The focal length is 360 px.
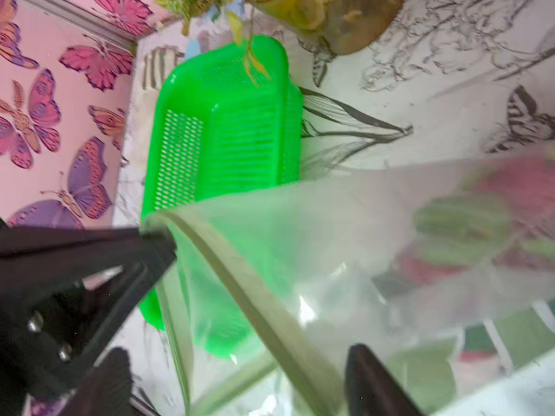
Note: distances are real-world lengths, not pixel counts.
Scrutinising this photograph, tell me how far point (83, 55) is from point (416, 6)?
76.3 cm

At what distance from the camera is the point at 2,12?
26.81 inches

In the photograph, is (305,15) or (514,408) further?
(305,15)

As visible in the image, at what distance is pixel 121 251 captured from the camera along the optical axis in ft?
0.518

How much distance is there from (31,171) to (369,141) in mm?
719

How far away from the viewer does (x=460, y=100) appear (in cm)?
40.3

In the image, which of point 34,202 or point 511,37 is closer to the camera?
point 511,37

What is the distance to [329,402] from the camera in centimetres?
10.3

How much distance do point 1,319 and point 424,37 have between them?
463mm

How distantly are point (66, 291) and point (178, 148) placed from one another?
1.520 feet

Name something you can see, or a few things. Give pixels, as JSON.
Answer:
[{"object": "red dragon fruit", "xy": [514, 202]}]

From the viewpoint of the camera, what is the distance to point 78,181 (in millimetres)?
836

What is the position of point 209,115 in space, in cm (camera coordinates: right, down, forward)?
(-12.3, -15.6, 63.1)

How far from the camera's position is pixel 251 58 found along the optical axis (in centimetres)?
36.2

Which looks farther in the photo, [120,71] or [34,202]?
[120,71]

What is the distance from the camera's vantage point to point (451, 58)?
0.411 metres

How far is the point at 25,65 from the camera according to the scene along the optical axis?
28.50 inches

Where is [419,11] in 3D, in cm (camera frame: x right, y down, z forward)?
(16.8, -22.1, 43.5)
